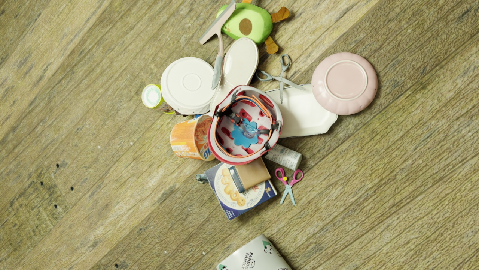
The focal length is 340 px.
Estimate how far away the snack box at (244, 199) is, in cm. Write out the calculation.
Opposite edges: (221, 207), (270, 181)
True size parallel to the image plane ≈ 18.4 cm
Apparent size = √((270 - 221)² + (207 - 181)²) = 55 px
Distance = focal length · true size / apparent size = 340 · 18.4 / 55 = 113.7 cm
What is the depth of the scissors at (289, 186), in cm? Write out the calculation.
Opposite edges: (281, 167), (281, 204)
True size parallel to the image plane ≈ 11.8 cm
Apparent size = 204 - 167 = 37 px
Distance = focal length · true size / apparent size = 340 · 11.8 / 37 = 108.4 cm
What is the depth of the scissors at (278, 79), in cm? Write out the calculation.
Opposite edges: (281, 54), (304, 90)
True size parallel to the image plane ≈ 13.5 cm
Apparent size = √((304 - 281)² + (90 - 54)²) = 43 px
Distance = focal length · true size / apparent size = 340 · 13.5 / 43 = 106.7 cm
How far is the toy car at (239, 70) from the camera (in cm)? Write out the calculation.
Opposite edges: (232, 47), (232, 88)
True size parallel to the image plane ≈ 13.5 cm
Apparent size = 88 - 47 = 41 px
Distance = focal length · true size / apparent size = 340 · 13.5 / 41 = 112.0 cm
